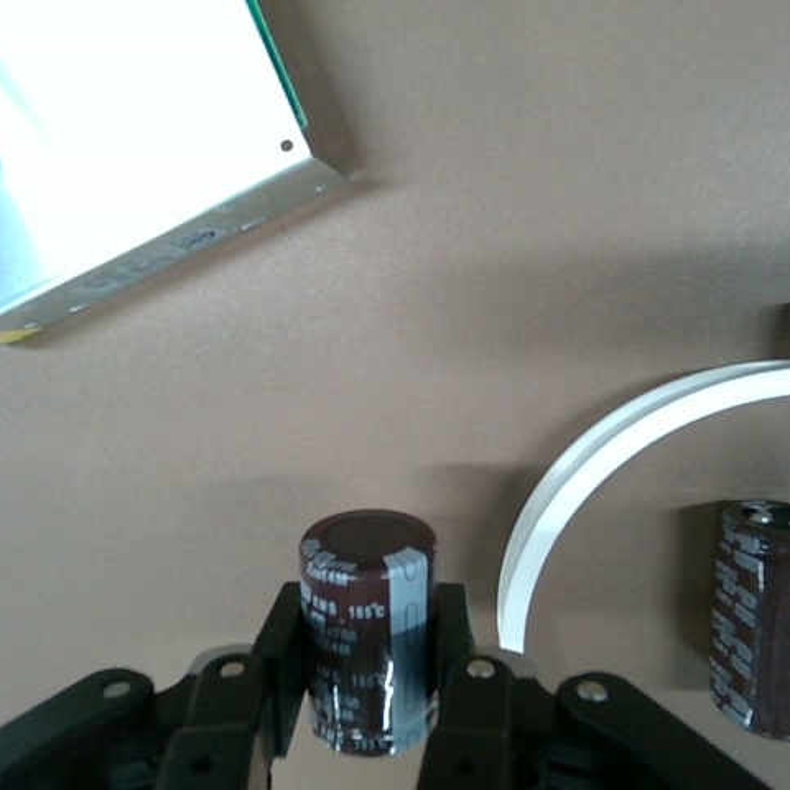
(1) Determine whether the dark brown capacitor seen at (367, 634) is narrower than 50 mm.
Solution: Yes.
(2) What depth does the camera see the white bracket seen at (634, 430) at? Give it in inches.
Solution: 7 in or so.
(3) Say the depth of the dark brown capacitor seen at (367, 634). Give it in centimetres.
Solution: Around 13 cm.
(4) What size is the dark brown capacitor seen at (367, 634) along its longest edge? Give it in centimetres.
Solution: It's 5 cm long.
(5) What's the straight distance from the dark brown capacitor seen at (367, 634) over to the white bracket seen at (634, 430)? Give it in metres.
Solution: Best guess: 0.09 m.
